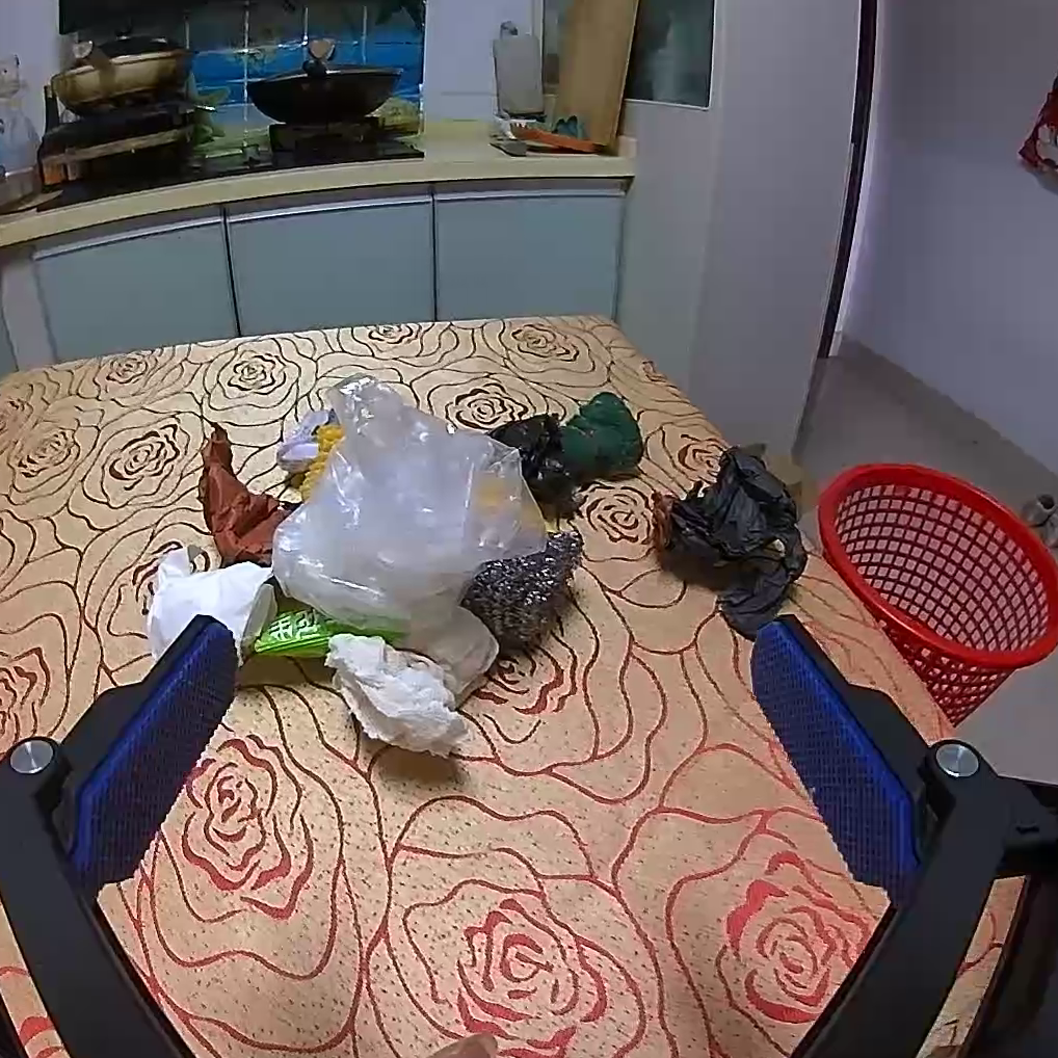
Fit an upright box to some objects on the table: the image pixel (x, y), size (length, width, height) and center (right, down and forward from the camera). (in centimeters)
1. crumpled white tissue: [404, 699]; [4.7, 4.0, 5.6]; [-4.7, 7.2, 23.1] cm

